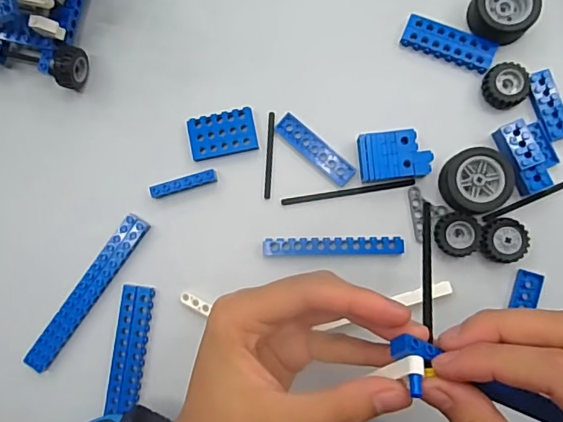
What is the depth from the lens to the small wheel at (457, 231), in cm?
33.0
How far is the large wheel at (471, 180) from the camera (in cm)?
32.8
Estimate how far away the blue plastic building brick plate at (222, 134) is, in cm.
35.4
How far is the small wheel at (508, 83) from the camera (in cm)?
33.7
